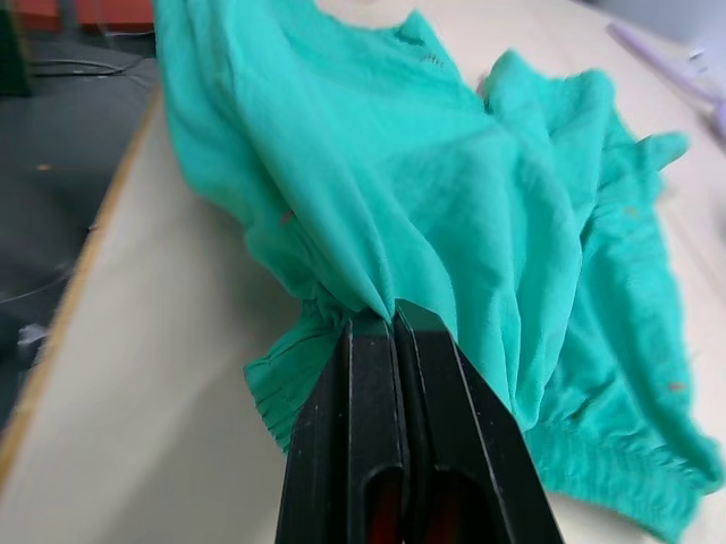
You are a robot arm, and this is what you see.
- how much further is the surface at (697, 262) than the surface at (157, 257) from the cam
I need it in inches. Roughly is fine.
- 6 in
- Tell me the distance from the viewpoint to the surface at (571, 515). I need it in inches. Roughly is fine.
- 6 in
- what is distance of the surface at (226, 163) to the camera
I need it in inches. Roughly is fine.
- 5 in
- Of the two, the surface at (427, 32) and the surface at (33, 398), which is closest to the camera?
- The surface at (33, 398)
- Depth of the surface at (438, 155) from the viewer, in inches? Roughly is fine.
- 7 in
